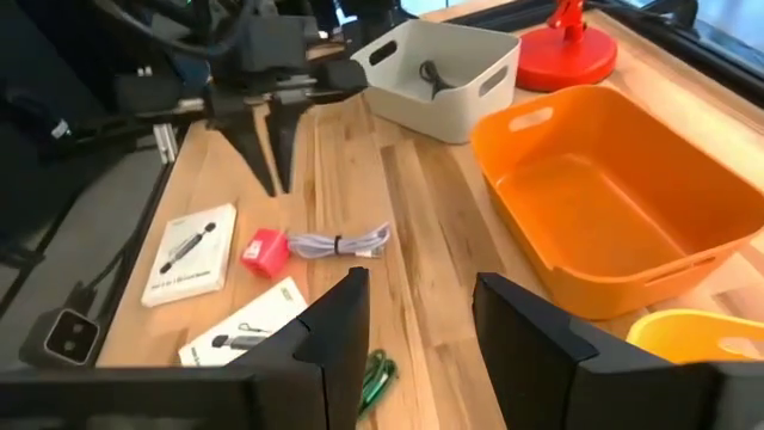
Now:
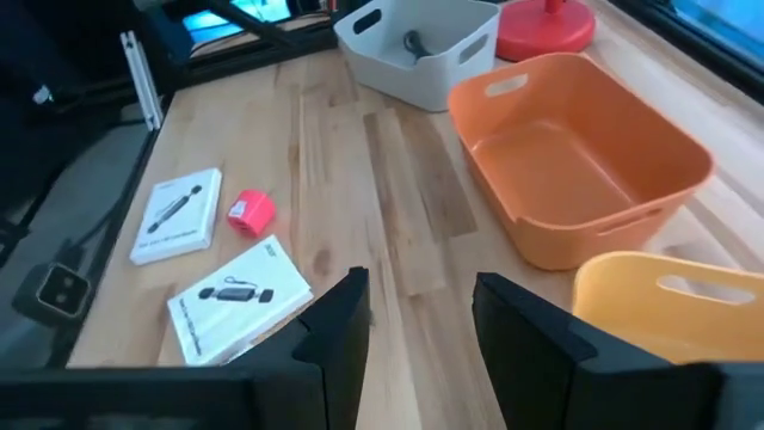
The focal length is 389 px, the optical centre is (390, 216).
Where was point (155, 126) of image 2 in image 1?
[170, 158]
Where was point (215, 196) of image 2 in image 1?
[229, 235]
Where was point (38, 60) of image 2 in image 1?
[58, 95]
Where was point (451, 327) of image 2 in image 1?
[483, 383]
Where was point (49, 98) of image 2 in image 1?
[67, 132]
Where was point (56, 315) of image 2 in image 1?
[64, 364]
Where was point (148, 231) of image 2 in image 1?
[161, 271]
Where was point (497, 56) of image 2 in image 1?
[517, 87]
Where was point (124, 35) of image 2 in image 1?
[141, 69]
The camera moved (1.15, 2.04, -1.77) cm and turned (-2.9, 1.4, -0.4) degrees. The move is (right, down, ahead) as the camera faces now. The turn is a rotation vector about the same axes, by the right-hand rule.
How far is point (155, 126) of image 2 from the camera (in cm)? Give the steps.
In image 1: (170, 158)
Lens distortion: small
Corrected for the turn = (170, 158) rotated by (2.9, -1.4, 0.4) degrees = (156, 135)
Disparity in y = 135 - 126 = 9 px, too small to triangulate
Depth: about 60.8 cm
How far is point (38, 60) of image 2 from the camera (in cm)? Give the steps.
In image 1: (58, 95)
Lens distortion: small
Corrected for the turn = (58, 95) rotated by (2.9, -1.4, 0.4) degrees = (36, 68)
Disparity in y = 68 - 60 = 8 px, too small to triangulate
Depth: about 65.7 cm
